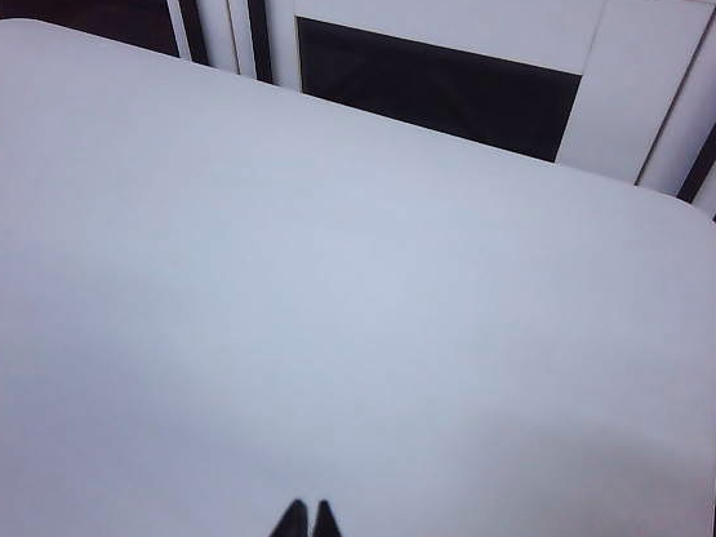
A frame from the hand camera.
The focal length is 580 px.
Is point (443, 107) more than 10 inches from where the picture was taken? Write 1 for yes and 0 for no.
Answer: 1
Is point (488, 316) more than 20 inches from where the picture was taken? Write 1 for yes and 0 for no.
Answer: 0
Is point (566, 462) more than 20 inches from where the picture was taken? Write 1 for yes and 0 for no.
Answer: 0
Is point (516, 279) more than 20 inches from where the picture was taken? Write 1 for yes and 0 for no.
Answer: 0
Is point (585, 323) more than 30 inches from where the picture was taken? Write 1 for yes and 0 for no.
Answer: 0
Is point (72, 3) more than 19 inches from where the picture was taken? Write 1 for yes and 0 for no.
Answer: 1
